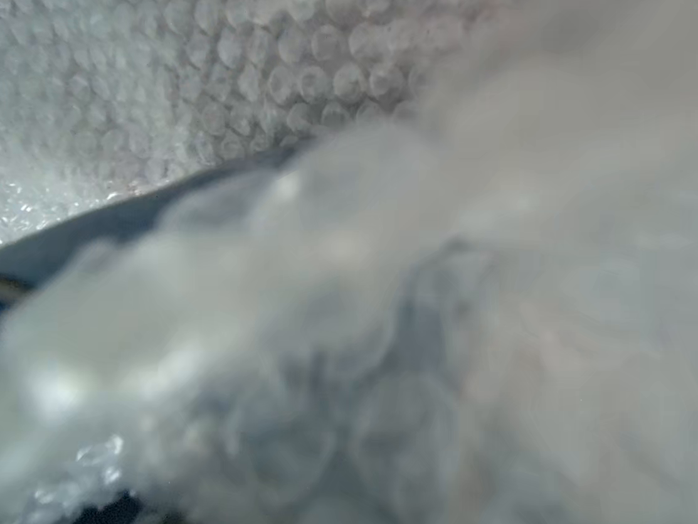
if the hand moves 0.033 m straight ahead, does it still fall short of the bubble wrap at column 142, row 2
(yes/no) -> Yes
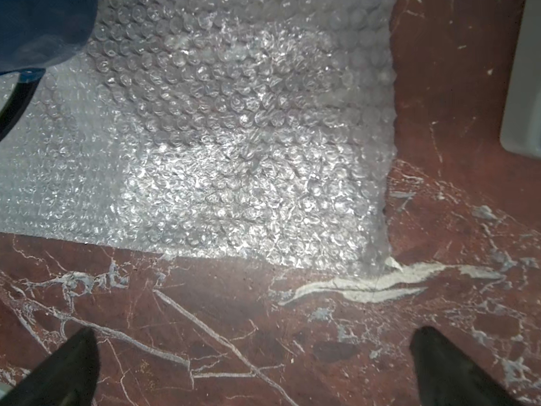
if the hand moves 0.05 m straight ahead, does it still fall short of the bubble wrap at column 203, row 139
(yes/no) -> Yes
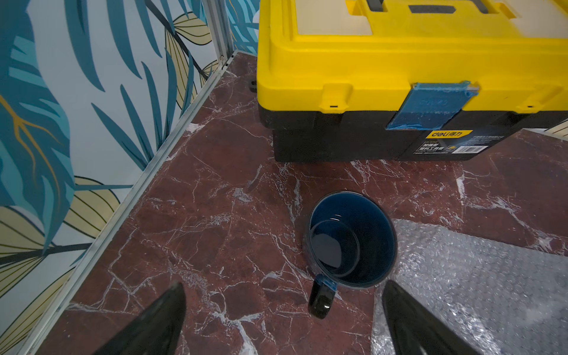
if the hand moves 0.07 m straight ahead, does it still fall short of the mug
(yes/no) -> Yes
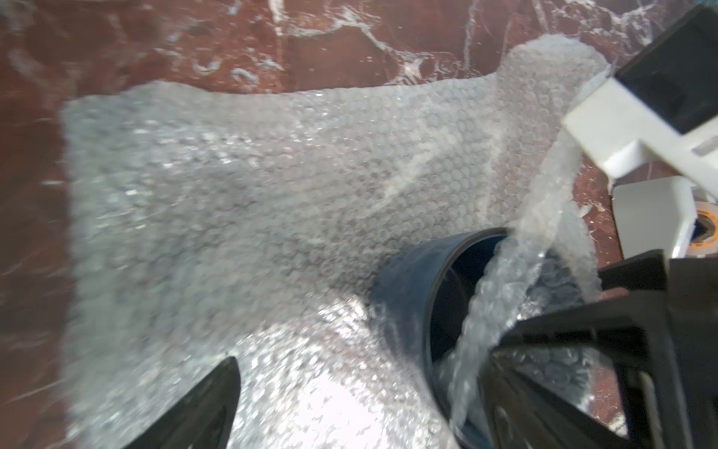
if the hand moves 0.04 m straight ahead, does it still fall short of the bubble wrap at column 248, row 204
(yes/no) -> Yes
